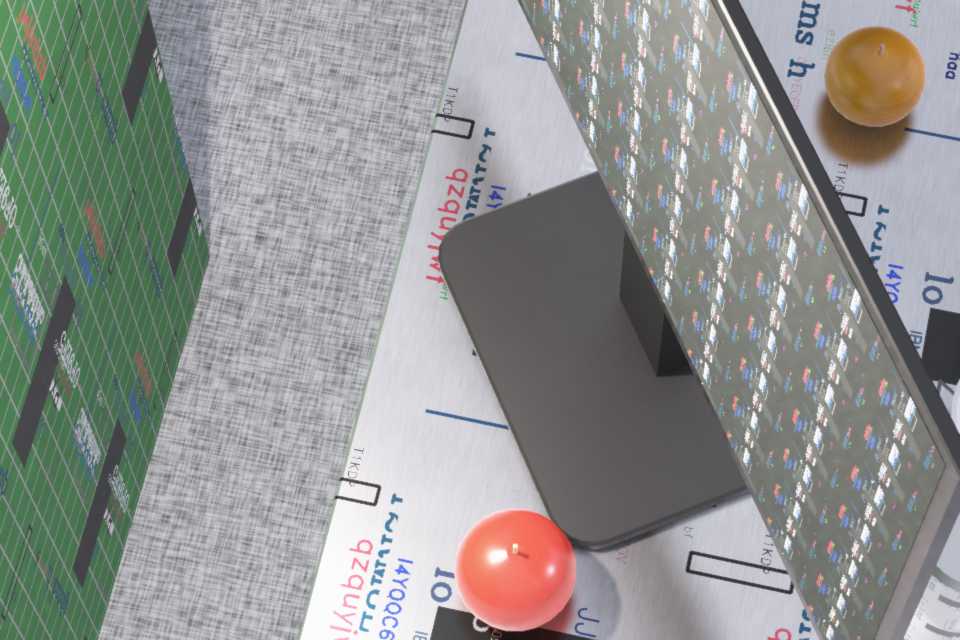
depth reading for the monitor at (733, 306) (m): 1.30
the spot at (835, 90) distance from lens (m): 1.63
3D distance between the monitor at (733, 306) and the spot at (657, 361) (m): 0.28
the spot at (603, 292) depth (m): 1.61
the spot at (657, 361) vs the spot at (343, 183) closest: spot at (657, 361)
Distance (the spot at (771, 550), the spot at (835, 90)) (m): 0.28
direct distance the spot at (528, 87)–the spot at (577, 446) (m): 0.24
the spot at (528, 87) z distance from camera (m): 1.68
